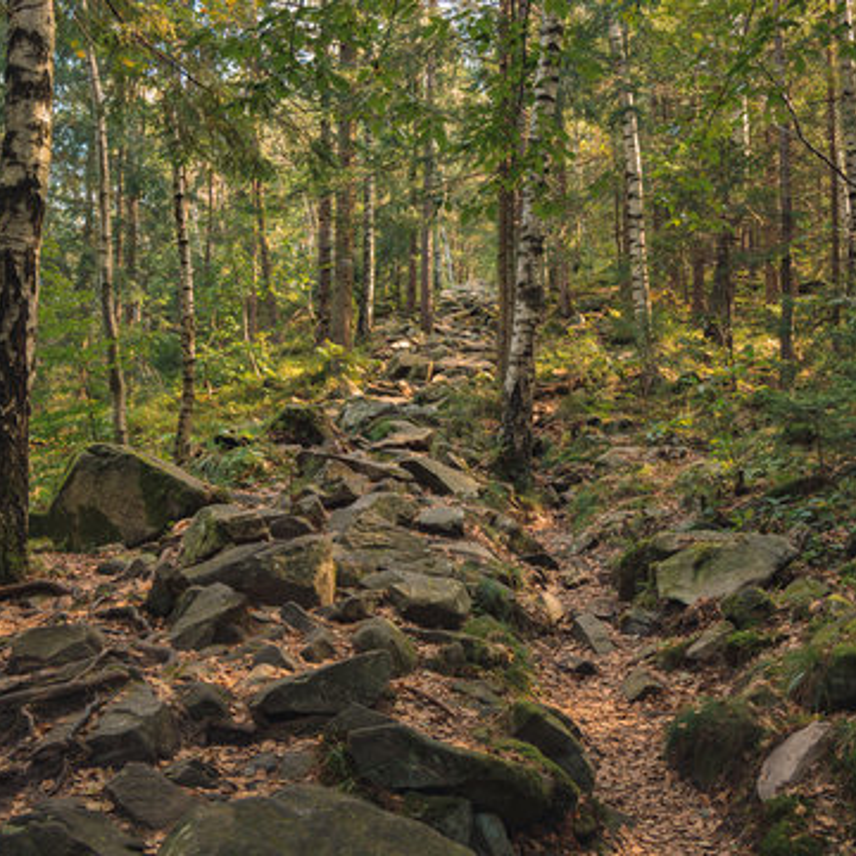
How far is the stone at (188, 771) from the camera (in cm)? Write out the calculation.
Edge pixels: (164, 773), (219, 773)
Actual size ~ 26.8 cm
Apparent size = 219 - 164 = 55 px
Focal length ~ 710 px
Depth = focal length * actual size / apparent size = 710 * 26.8 / 55 = 346.0 cm
